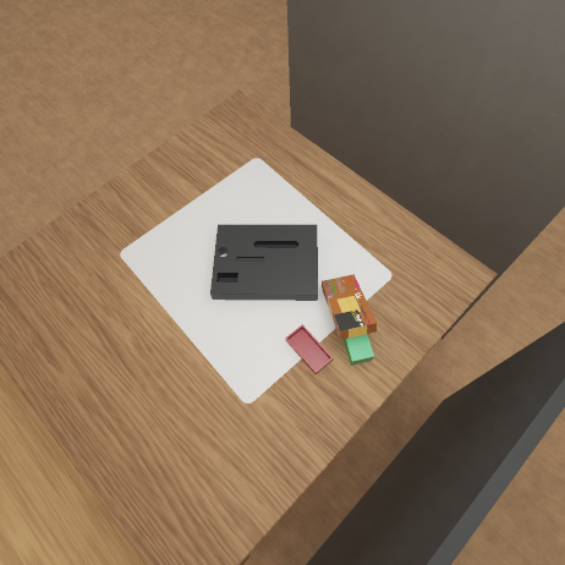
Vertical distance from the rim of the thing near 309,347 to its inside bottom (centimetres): 1.2
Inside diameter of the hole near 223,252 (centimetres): 2.3
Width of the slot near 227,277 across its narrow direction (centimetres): 2.1
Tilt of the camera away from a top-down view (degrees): 27
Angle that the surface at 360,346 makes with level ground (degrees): 0
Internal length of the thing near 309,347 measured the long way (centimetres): 8.2
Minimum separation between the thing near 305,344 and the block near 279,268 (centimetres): 5.7
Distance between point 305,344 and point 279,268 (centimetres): 16.2
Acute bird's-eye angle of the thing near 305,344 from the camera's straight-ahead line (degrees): 35
